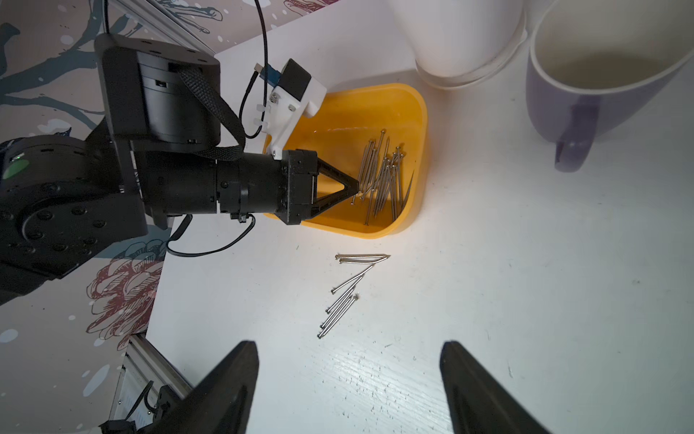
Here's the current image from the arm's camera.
Prompt: If the end effector should aim straight at the mug seen at column 600, row 93, what in-plane move is needed? Roughly is fine.
Response: right: 15 cm and up: 8 cm

Prompt: Distance, please: fingertips to the white cutlery holder seen at column 461, row 37. Roughly is fine.
Response: 27 cm

Prompt: Estimate how far the storage box seen at column 423, row 112 sits to the left or right of the gripper tips. Roughly is fine.
Response: right: 7 cm

Prompt: Vertical offset of the storage box seen at column 423, row 112 w.r.t. gripper axis, end-effector frame. Roughly is fine.
Response: up: 6 cm

Prompt: How far is it, along the gripper's heading, from the fingertips to the storage box seen at column 423, row 112? Roughly is fine.
Response: 20 cm

